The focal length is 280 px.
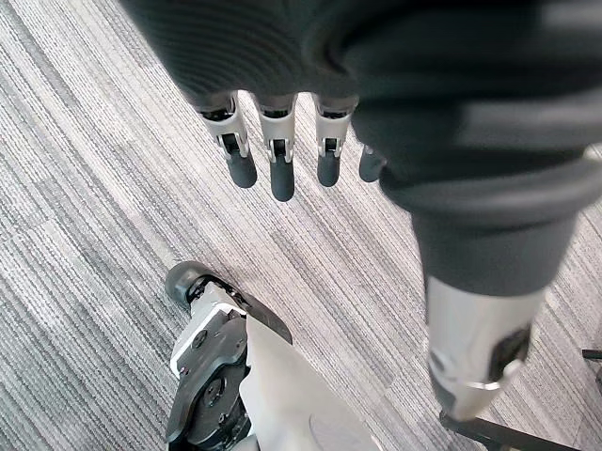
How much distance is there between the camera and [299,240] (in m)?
0.462

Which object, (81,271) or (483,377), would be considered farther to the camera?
(81,271)

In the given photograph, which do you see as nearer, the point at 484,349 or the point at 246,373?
the point at 484,349

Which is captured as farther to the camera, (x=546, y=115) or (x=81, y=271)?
(x=81, y=271)

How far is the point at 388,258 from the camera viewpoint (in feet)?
1.632

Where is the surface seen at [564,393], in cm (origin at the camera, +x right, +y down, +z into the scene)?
(49.2, 31.0, 54.2)

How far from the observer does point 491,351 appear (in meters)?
0.061

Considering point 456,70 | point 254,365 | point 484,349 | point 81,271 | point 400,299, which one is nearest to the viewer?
point 456,70

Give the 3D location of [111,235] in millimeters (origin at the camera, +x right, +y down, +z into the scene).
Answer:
(-281, 3, 402)

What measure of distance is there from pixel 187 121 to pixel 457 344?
0.507 m

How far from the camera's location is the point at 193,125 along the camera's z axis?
464 mm

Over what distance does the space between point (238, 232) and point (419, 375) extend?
1.233 feet

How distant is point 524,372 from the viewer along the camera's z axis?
523mm

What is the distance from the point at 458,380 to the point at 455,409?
0.049 feet

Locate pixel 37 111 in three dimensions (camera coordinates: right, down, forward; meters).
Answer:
(-0.387, -0.172, 0.398)

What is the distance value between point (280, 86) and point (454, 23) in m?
0.044

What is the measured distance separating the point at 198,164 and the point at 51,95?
221 millimetres

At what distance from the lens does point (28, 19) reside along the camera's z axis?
413 mm

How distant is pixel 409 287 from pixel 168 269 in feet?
1.286

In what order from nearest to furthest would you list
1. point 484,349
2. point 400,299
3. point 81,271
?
point 484,349 < point 81,271 < point 400,299

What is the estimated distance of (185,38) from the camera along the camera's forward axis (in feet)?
0.178

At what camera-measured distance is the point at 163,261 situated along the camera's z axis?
413 millimetres

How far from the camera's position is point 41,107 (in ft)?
1.316
